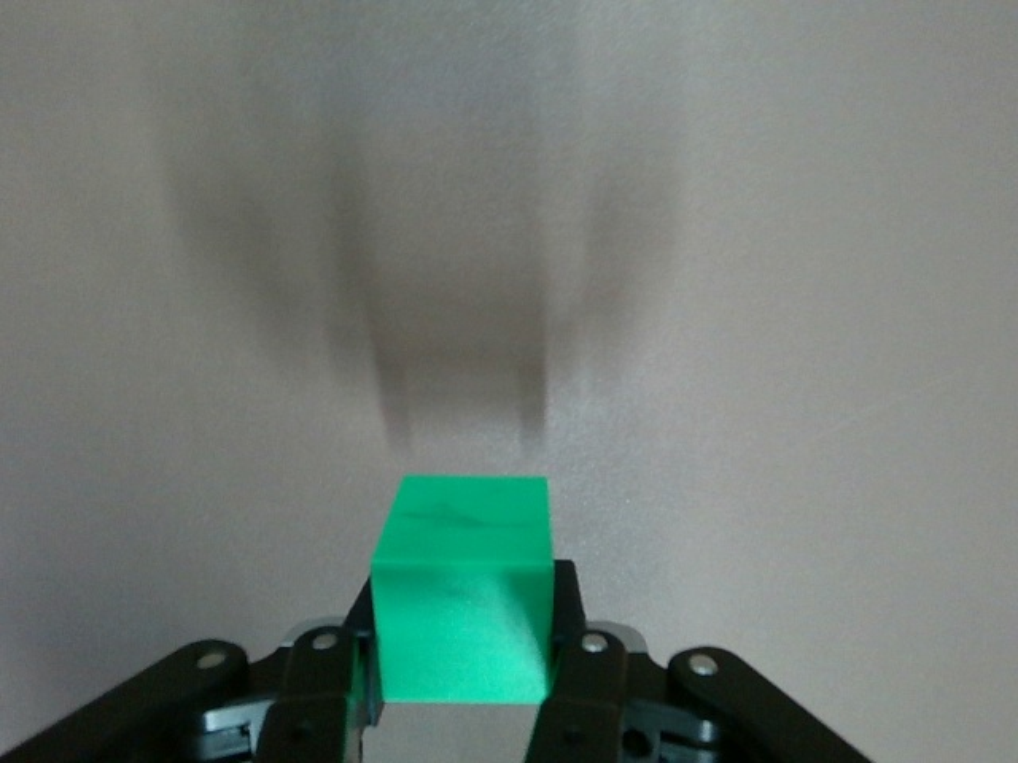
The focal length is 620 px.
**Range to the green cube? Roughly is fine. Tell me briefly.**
The green cube sits about 0.11 metres away.

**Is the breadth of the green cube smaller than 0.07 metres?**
yes

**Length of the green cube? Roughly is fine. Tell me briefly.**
around 0.05 metres

